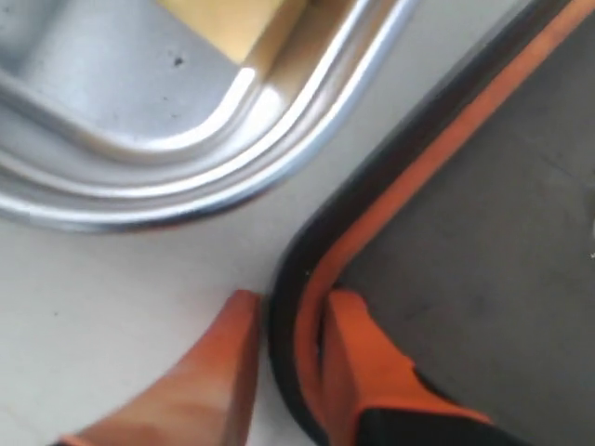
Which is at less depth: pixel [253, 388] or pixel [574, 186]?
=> Pixel [253, 388].
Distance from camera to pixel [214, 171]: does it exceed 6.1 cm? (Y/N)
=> Y.
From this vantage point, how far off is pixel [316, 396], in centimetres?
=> About 11.9 cm.
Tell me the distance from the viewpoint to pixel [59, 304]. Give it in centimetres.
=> About 10.8 cm.
